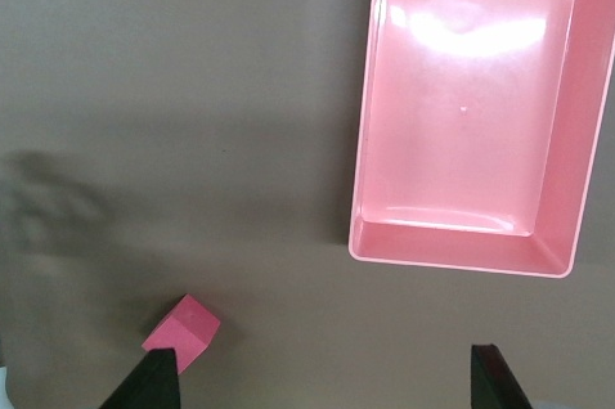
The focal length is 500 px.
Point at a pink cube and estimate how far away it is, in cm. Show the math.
Pixel: (188, 329)
Edge pixels: (163, 318), (201, 351)
Size in the image = √((201 - 163)² + (351 - 318)²) = 50 px
Physical size ≈ 6.1 cm
Depth = focal length · physical size / size in the image = 500 · 6.1 / 50 = 61.0 cm
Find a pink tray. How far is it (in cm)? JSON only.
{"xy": [490, 50], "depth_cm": 57.6}
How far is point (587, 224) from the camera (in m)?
0.621
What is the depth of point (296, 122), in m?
0.603
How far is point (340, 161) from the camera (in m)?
0.612
